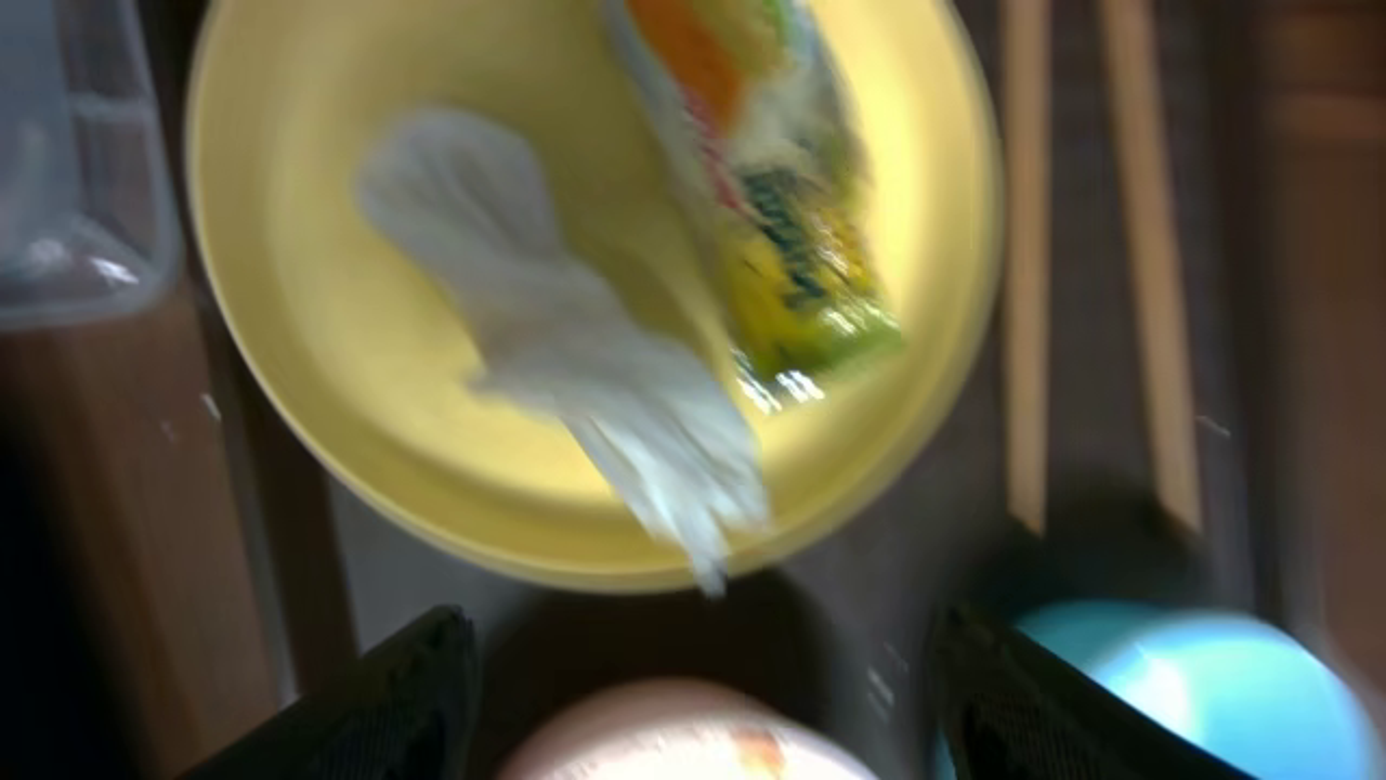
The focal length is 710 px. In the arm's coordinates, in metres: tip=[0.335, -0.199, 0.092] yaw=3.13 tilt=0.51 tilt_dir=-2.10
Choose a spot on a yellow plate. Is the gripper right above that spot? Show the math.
Yellow plate: at (315, 66)
Where the gripper would land: (605, 518)
Error right in the picture ≈ -0.066 m
Error up in the picture ≈ 0.104 m
Picture right, in the arm's axes = (cos(yaw), sin(yaw)) = (cos(3.13), sin(3.13)) = (-1.000, 0.012)
Picture up, in the arm's axes = (-sin(yaw), cos(yaw)) = (-0.012, -1.000)
Move = error right × picture right + error up × picture up = -0.066 × (-1.000, 0.012) + 0.104 × (-0.012, -1.000) = (0.065, -0.105) m
New position = tip + move = (0.335, -0.199) + (0.065, -0.105) = (0.400, -0.304) m
Distance to move = √(0.065² + (-0.105)²) = 0.123 m
Lined up (within 0.02 m)? 0.123 ≥ 0.02, so no
